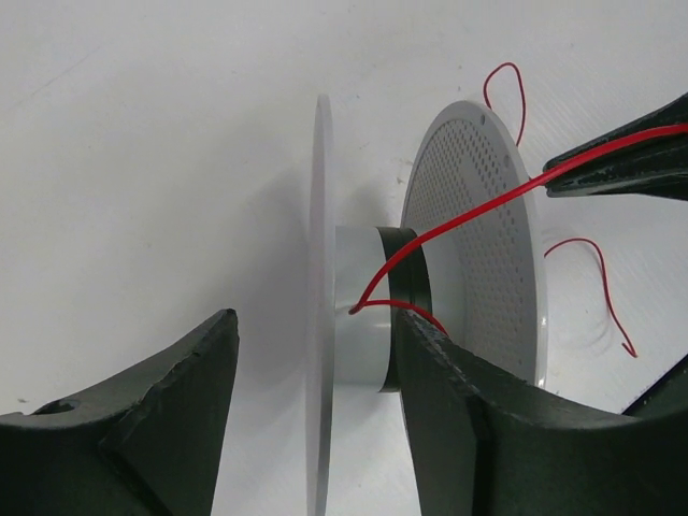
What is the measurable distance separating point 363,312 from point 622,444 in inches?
6.07

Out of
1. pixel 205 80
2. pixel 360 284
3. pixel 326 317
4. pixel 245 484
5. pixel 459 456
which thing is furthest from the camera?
pixel 205 80

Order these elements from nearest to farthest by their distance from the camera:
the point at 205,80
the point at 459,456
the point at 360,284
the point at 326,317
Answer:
1. the point at 459,456
2. the point at 326,317
3. the point at 360,284
4. the point at 205,80

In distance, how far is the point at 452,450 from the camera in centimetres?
8.5

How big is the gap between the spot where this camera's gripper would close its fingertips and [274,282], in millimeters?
187

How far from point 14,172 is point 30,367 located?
5.53 inches

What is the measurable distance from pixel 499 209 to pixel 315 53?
0.25 metres

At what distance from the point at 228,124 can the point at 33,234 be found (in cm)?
16.0

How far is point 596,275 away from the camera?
1.153ft

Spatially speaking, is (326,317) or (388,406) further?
(388,406)

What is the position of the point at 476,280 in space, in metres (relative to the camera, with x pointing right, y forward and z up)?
(0.051, 0.182, -0.009)

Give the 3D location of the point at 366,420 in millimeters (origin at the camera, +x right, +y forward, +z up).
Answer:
(14, 327, -116)

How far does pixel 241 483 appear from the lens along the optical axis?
0.32m

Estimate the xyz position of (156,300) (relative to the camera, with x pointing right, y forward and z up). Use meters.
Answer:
(-0.135, 0.321, -0.031)

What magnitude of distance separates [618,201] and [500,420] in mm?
353

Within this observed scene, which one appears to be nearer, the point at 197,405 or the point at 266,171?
the point at 197,405

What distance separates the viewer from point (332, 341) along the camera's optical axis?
0.14 m

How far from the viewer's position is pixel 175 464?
0.271 ft

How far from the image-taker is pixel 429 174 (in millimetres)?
236

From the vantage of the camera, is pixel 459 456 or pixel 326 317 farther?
pixel 326 317

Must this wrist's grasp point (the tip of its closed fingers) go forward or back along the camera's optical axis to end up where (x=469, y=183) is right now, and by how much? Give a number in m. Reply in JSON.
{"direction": "forward", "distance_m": 0.045}

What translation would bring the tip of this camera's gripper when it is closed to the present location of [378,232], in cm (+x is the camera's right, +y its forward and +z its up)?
(2.6, 6.8, 3.3)

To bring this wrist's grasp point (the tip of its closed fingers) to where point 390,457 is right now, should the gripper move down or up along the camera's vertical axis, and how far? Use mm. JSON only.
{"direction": "down", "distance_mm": 120}

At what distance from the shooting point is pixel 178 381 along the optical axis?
0.277ft

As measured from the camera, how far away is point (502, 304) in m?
0.16

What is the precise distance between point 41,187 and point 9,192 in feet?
0.08

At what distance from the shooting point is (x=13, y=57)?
33.0 cm
